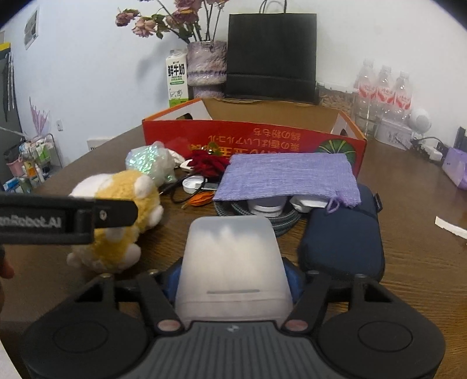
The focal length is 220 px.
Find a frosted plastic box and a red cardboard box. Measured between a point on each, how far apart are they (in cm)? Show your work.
Frosted plastic box: pixel (232, 277), depth ≈ 10.4 cm
Red cardboard box: pixel (240, 126), depth ≈ 26.7 cm
Difference across the image ≈ 14.1 cm
Depth difference = 26.7 − 10.4 = 16.3 cm
Total distance = √(difference across the image² + depth difference²) = √(14.1² + 16.3²) = 21.6 cm
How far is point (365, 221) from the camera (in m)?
0.167
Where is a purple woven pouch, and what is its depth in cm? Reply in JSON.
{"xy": [289, 174], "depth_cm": 21.3}
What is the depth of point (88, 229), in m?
0.087
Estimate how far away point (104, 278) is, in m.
0.080
